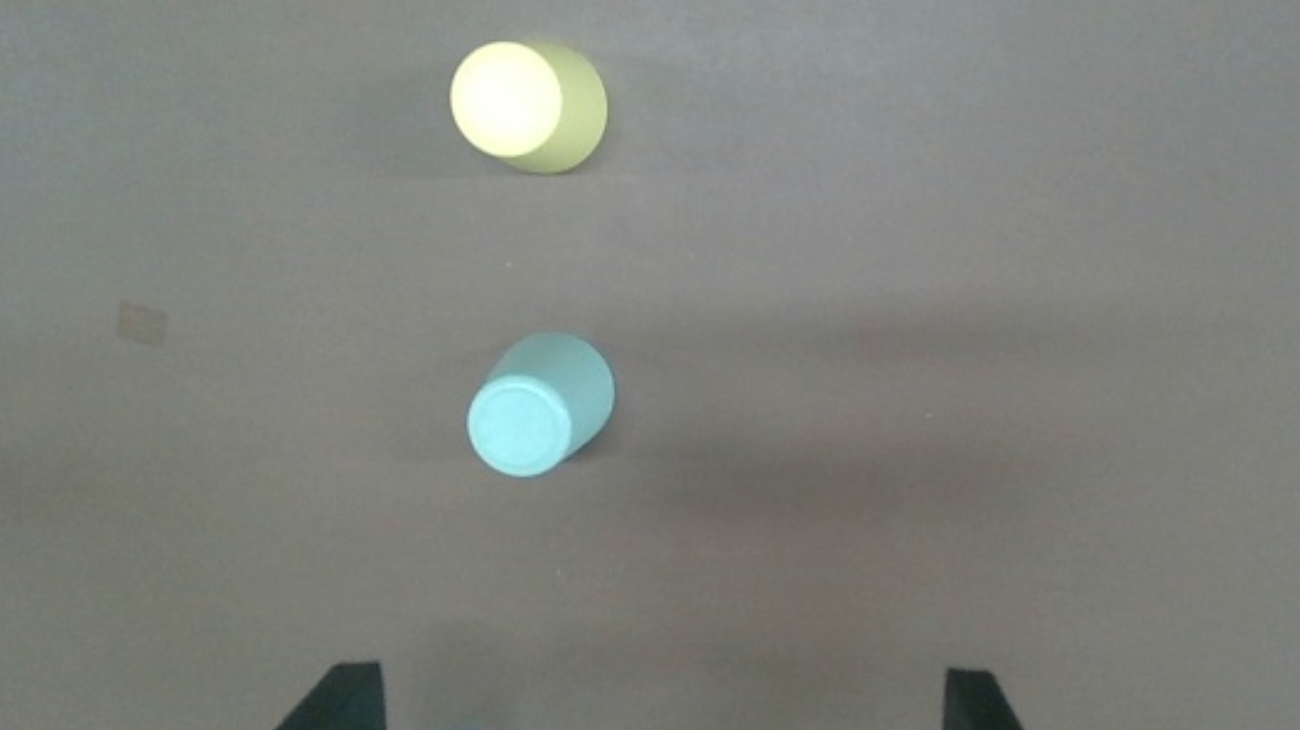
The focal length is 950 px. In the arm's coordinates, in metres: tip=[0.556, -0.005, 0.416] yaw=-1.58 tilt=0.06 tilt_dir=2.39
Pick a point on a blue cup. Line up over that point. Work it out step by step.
Blue cup: at (546, 396)
Spot straight below the gripper: (741, 330)
Offset right in the image ≈ -0.100 m
Offset up in the image ≈ -0.021 m
Image right, in the arm's axes = (cos(yaw), sin(yaw)) = (cos(-1.58), sin(-1.58)) = (-0.009, -1.000)
Image up, in the arm's axes = (-sin(yaw), cos(yaw)) = (1.000, -0.009)
Move = offset right × image right + offset up × image up = -0.100 × (-0.009, -1.000) + (-0.021) × (1.000, -0.009) = (-0.020, 0.100) m
Target = tip + move = (0.556, -0.005) + (-0.020, 0.100) = (0.536, 0.095) m
Length of the move = √((-0.020)² + 0.100²) = 0.102 m
Lined up already (within 0.02 m)? 0.102 ≥ 0.02, so no
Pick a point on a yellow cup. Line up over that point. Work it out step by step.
Yellow cup: at (529, 106)
Spot straight below the gripper: (741, 330)
Offset right in the image ≈ -0.102 m
Offset up in the image ≈ 0.127 m
Image right, in the arm's axes = (cos(yaw), sin(yaw)) = (cos(-1.58), sin(-1.58)) = (-0.009, -1.000)
Image up, in the arm's axes = (-sin(yaw), cos(yaw)) = (1.000, -0.009)
Move = offset right × image right + offset up × image up = -0.102 × (-0.009, -1.000) + 0.127 × (1.000, -0.009) = (0.128, 0.101) m
Target = tip + move = (0.556, -0.005) + (0.128, 0.101) = (0.684, 0.096) m
Length of the move = √(0.128² + 0.101²) = 0.163 m
Lined up already (within 0.02 m)? 0.163 ≥ 0.02, so no
